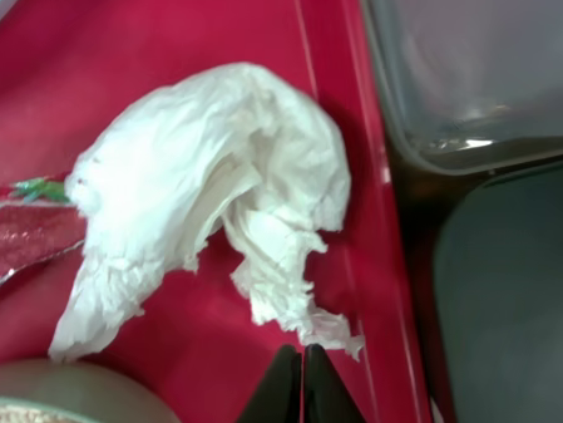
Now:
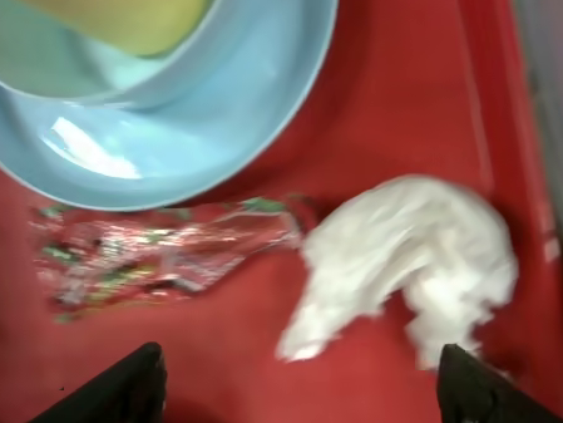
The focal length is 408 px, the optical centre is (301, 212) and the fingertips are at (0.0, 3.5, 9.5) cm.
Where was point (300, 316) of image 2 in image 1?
[82, 292]
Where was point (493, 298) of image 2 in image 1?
[328, 224]
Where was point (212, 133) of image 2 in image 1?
out of view
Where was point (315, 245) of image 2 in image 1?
[89, 177]
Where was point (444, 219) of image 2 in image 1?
[271, 119]
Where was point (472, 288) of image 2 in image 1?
[305, 214]
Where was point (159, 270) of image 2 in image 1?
out of view
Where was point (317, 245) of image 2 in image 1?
[93, 176]
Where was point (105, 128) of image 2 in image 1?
out of view
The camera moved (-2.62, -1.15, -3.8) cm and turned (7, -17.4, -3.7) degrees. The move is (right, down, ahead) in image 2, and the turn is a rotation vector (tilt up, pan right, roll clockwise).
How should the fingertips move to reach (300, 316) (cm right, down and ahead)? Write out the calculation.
Same point in image 1: (82, 292)
Lens distortion: small
Corrected for the turn = (82, 292) rotated by (-7, 17.4, 3.7) degrees = (214, 324)
Disparity in x = 214 − 300 = -86 px
Pixels from centre = 214 − 301 = -87 px
Depth = (focal length × move right − pixels from centre × move ahead) / disparity = (408 × (-2.62) − (-87) × (-3.8)) / (-86) = (-1068.96 − 330.6) / (-86) = -1399.56 / (-86) = 16.3 cm
Right of the camera = (x − centre x) × depth / focal length = (300 − 301) × 16.3 / 408 = 0.0 cm
Down from the camera = (y − centre y) × depth / focal length = (316 − 212) × 16.3 / 408 = 4.2 cm
Offset = (right, down, depth) − fingertips = (0.0, 4.2, 16.3) − (0.0, 3.5, 9.5) = (0.0, 0.7, 6.8) cm
Is that point where the fingertips would close? no
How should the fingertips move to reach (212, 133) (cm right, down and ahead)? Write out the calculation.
Same point in image 1: out of view, so can't triangulate
Depth ≈ 17.3 cm
Right of the camera = (x − centre x) × depth / focal length = (212 − 301) × 17.3 / 408 = -3.8 cm
Down from the camera = (y − centre y) × depth / focal length = (133 − 212) × 17.3 / 408 = -3.3 cm
Offset = (right, down, depth) − fingertips = (-3.8, -3.3, 17.3) − (0.0, 3.5, 9.5) = (-3.8, -6.8, 7.8) cm
Is that point where the fingertips would close? no
